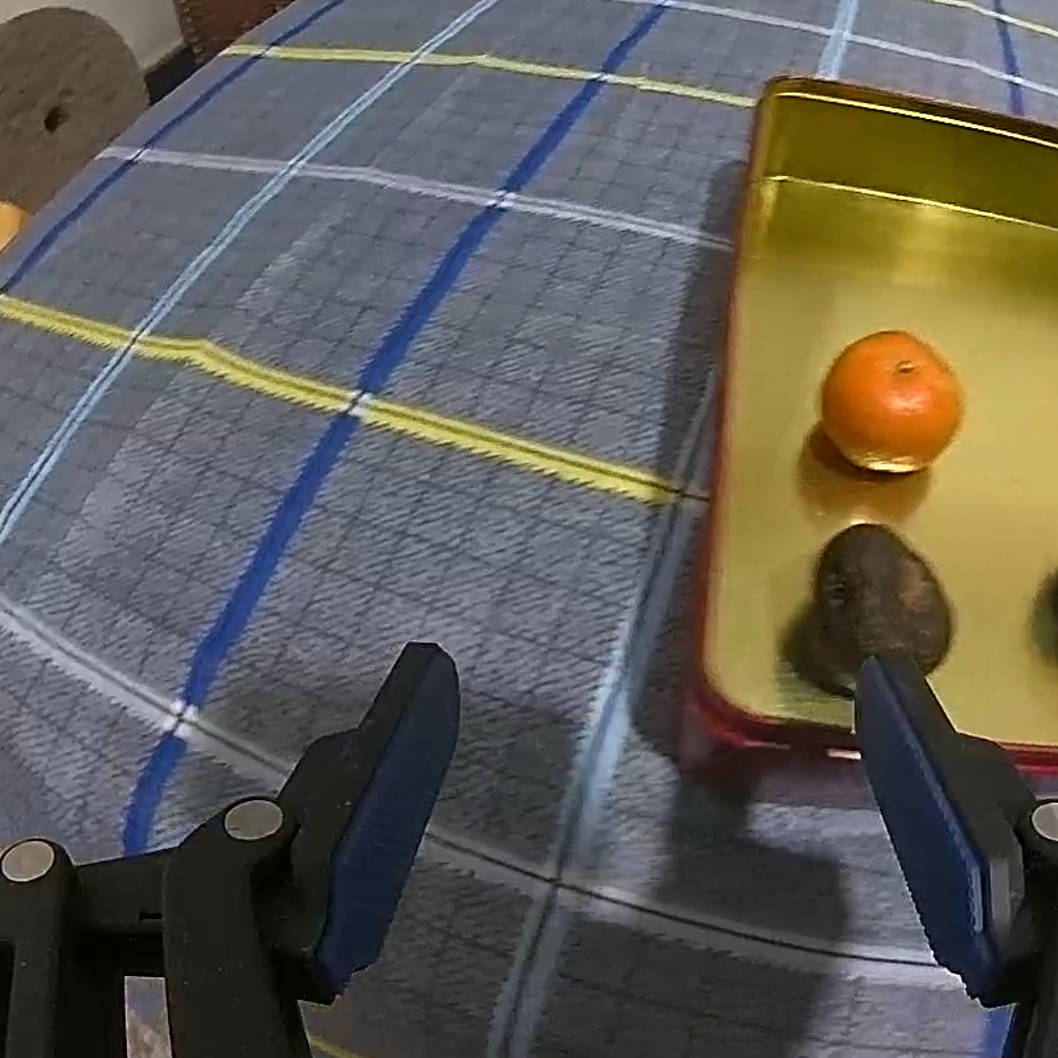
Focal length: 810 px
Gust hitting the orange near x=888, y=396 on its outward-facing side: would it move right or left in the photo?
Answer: left
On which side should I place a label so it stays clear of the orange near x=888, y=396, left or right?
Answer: left
